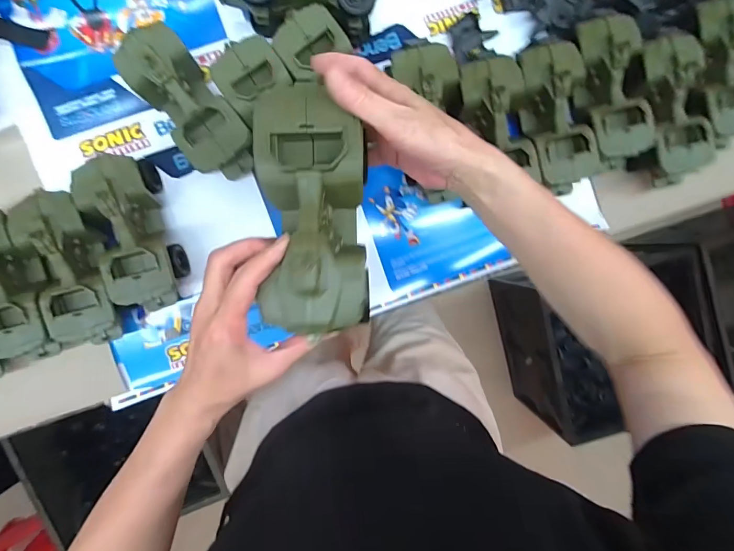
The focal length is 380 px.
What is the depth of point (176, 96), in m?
0.43
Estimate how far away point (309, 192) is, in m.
0.26
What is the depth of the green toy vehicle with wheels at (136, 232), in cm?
47.9
